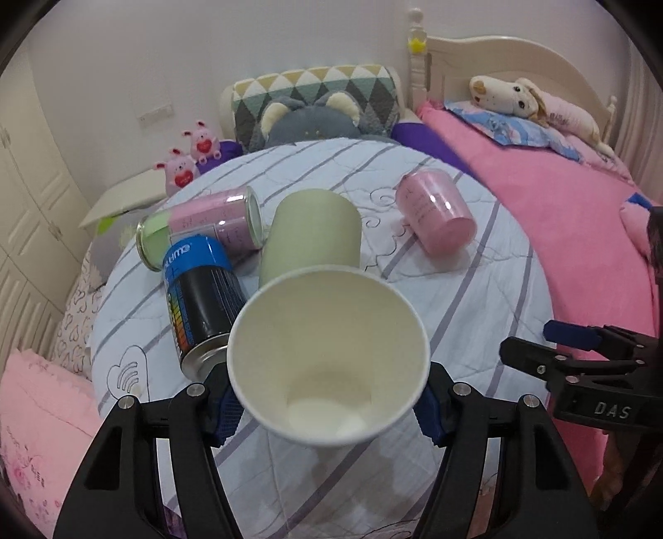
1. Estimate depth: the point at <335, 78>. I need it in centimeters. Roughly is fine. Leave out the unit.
79
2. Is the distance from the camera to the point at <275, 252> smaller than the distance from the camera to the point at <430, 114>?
yes
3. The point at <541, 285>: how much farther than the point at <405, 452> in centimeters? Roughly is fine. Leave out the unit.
6
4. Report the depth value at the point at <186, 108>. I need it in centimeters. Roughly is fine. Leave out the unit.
92
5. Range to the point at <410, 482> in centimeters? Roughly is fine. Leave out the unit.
11
